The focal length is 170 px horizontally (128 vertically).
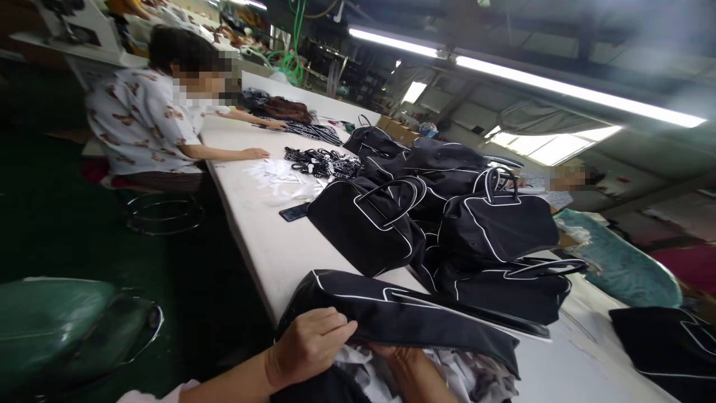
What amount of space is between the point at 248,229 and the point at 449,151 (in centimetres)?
88.2

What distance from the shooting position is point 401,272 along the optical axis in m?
0.734

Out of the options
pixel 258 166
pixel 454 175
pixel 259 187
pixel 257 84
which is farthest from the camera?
pixel 257 84

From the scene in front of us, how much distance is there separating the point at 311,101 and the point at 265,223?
6.249ft

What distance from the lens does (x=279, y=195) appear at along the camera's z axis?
0.808 meters

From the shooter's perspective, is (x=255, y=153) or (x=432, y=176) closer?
(x=432, y=176)

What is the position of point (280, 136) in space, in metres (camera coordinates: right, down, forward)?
(-0.629, -0.669, 1.390)

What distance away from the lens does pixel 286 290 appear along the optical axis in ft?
1.698

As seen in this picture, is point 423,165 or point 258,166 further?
point 258,166

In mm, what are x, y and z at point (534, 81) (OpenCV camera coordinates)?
(829, -744, 823)

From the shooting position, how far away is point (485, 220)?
1.885 feet

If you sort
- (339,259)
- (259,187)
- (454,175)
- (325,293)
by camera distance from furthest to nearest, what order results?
(259,187), (454,175), (339,259), (325,293)

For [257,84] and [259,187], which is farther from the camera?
[257,84]

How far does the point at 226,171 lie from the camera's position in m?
0.821

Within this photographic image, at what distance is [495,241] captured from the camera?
55.9 cm

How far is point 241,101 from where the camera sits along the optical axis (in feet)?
4.518

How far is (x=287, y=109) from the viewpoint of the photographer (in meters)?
1.440

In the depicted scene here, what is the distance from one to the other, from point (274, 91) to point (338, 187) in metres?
1.645

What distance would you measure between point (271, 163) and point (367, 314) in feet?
3.438

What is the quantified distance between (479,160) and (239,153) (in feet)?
3.781

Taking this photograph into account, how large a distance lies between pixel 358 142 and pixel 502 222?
1246 mm

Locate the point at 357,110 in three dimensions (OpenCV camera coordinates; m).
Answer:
(-0.020, -1.430, 2.109)

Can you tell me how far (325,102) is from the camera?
6.384ft
